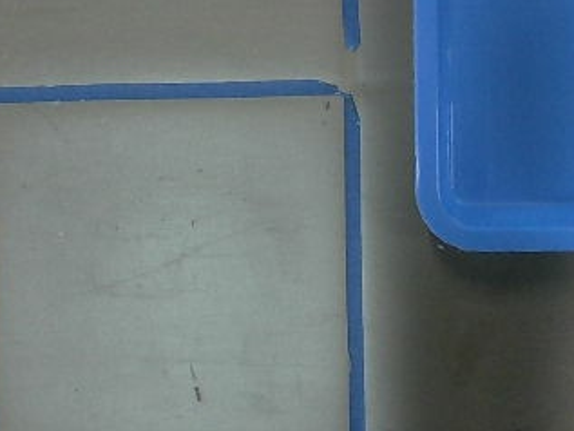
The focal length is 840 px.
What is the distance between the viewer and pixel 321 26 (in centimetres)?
51.8

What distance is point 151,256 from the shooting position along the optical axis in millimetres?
553

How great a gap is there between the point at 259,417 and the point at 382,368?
8.7cm

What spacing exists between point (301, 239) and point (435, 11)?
0.550 feet

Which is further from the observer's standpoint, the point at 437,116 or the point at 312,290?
the point at 312,290

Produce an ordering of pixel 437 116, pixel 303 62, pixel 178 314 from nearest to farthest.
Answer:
pixel 437 116
pixel 303 62
pixel 178 314

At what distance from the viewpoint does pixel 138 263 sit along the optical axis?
555mm

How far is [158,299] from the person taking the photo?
0.557m

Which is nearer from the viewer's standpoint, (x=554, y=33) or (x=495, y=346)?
(x=554, y=33)

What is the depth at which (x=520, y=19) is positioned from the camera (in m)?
0.501

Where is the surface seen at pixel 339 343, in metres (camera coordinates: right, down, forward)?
(0.034, 0.082, 0.549)

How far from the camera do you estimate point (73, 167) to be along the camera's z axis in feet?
1.802

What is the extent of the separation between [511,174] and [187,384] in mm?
250

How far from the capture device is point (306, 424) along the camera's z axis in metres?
0.560

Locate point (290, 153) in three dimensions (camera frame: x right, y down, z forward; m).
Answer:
(0.002, -0.040, 0.533)

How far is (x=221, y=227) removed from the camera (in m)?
0.545

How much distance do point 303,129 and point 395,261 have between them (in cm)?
10.3

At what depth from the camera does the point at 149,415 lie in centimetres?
57.0

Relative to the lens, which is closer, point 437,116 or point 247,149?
point 437,116

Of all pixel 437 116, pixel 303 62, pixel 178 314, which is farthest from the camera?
pixel 178 314

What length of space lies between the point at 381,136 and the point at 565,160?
116mm

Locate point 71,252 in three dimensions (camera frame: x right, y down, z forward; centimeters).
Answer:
(-13.9, 2.3, 55.8)

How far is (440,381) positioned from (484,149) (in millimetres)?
152
